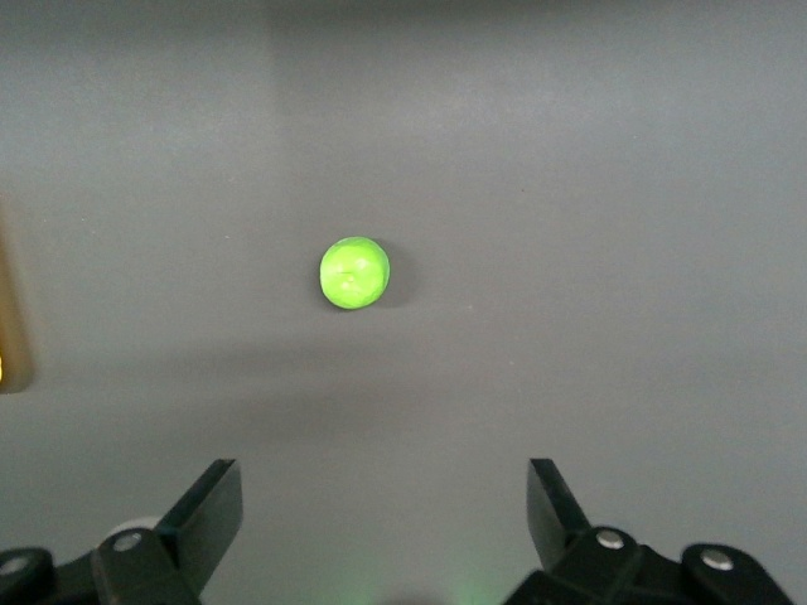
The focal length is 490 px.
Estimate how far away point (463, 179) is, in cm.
54.7
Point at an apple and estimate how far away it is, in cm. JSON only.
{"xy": [354, 272], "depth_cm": 50.0}
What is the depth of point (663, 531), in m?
0.647
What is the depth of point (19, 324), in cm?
57.9
